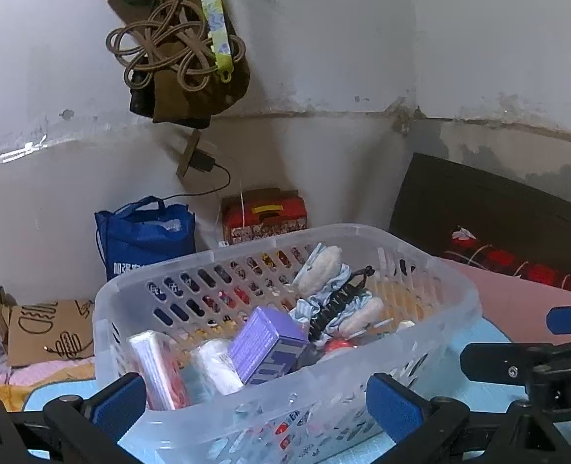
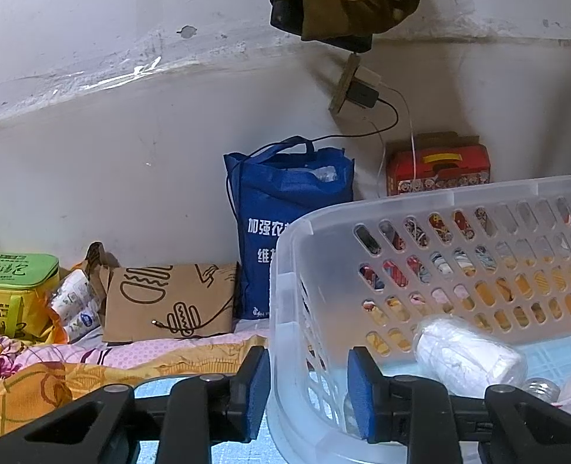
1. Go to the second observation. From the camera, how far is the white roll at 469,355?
Seen from the camera, the white roll at 469,355 lies at a depth of 22.2 cm.
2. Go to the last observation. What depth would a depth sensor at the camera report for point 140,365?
Relative to the camera, point 140,365 sits at a depth of 78.1 cm.
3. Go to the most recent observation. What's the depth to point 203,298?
Relative to the camera, point 203,298 sits at a depth of 96.3 cm.
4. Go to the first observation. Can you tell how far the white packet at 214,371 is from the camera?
Along the camera's viewing axis, the white packet at 214,371 is 29.9 cm out.
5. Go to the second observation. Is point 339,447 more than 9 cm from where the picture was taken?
yes
